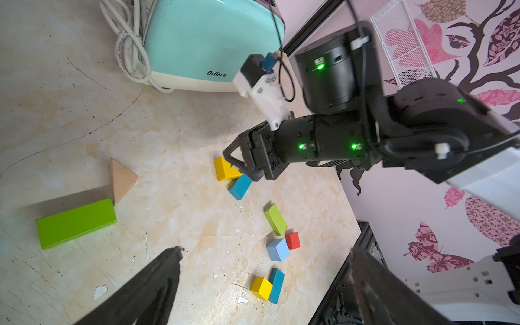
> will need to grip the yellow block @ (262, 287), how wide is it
3.5 cm
